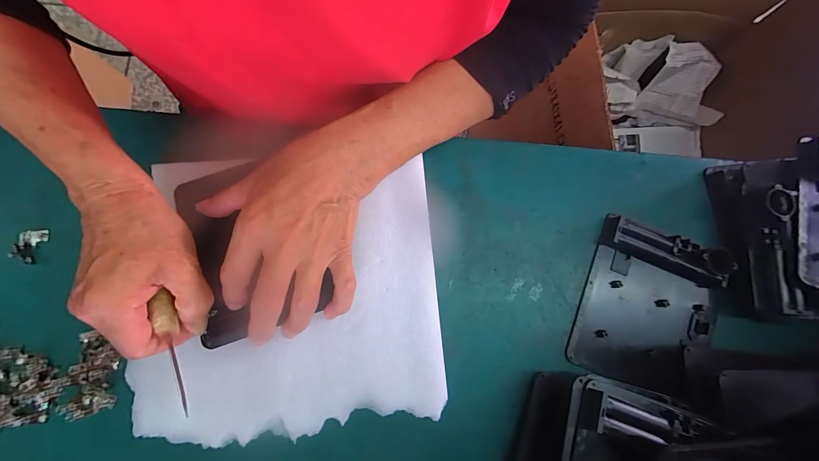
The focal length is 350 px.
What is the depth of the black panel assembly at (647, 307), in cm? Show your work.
Edge pixels: (675, 235), (629, 384)
Physical size ≈ 12.5 cm
Size in the image = sqrt((675 - 629)^2 + (384 - 235)^2) = 156 px
Distance from the camera = focal length * physical size / size in the image = 350 * 12.5 / 156 = 28.0 cm
